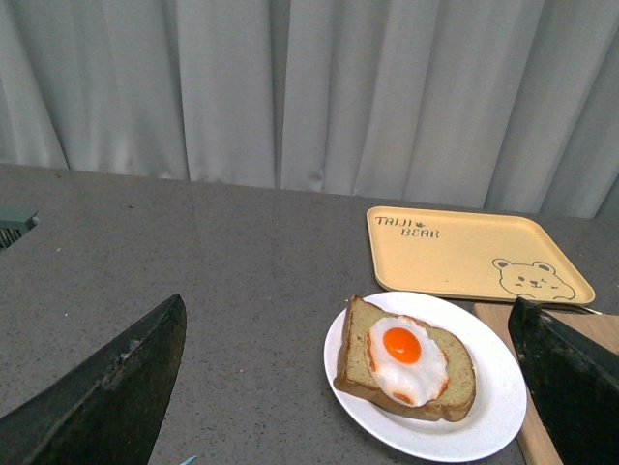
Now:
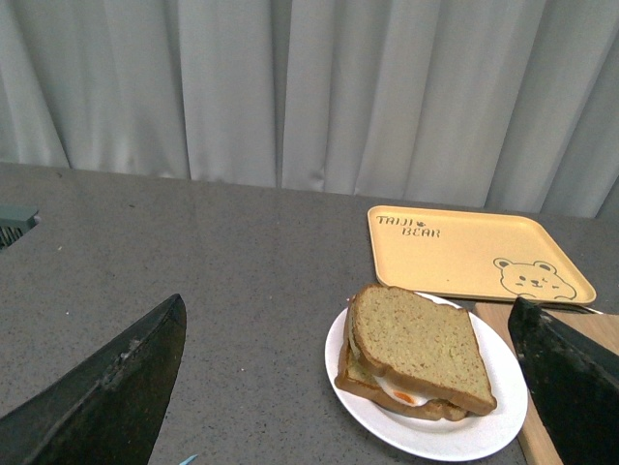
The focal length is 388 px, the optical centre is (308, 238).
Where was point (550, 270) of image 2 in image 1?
[549, 271]
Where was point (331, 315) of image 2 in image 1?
[330, 316]
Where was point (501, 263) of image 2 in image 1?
[500, 264]
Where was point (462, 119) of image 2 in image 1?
[461, 120]
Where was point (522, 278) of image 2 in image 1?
[521, 278]
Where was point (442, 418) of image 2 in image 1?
[441, 419]
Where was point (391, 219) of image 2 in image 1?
[390, 219]
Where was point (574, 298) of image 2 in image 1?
[573, 299]
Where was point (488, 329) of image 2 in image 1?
[487, 330]
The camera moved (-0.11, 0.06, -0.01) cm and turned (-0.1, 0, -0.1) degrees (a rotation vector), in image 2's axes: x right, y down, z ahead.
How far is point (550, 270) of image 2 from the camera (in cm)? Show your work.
In image 1: (549, 271)
Lens distortion: small
Without the rotation = (549, 271) rotated by (0.1, 0, 0.1) degrees = (549, 271)
Parallax in x = 549 - 550 = -1 px, too small to triangulate
Depth: about 59.3 cm
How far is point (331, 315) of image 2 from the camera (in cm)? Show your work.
In image 1: (330, 316)
Lens distortion: small
Without the rotation = (330, 316) rotated by (0.1, 0, 0.1) degrees = (330, 315)
Parallax in x = 330 - 331 = -1 px, too small to triangulate
Depth: about 48.3 cm
